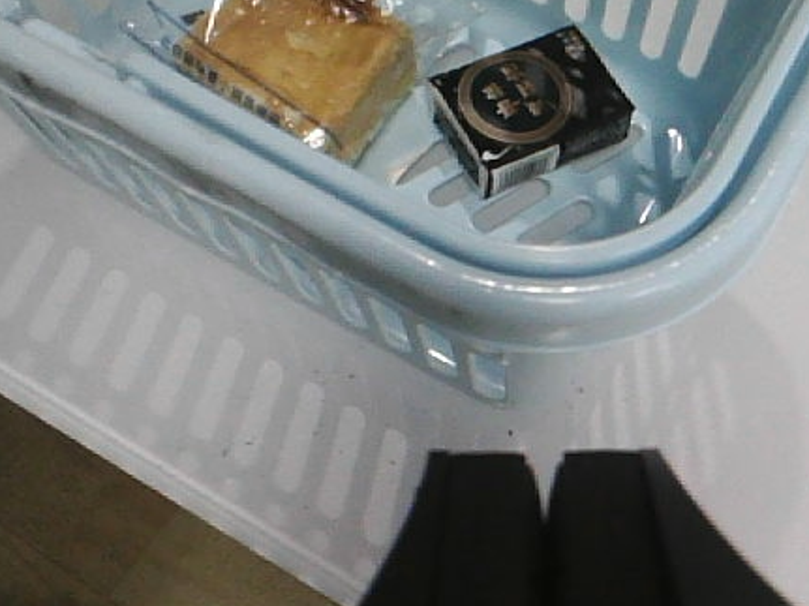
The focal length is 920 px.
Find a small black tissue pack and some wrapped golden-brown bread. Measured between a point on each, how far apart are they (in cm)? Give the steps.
Small black tissue pack: at (530, 107), depth ≈ 39.7 cm
Wrapped golden-brown bread: at (301, 55), depth ≈ 37.4 cm
Gap in the image plane ≈ 9.4 cm
Depth gap = 39.7 - 37.4 = 2.3 cm
Distance = √(gap in the image plane² + depth gap²) = √(9.4² + 2.3²) = 9.7 cm
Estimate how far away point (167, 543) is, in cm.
102.9
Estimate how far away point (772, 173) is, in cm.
20.2
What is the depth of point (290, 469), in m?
0.353
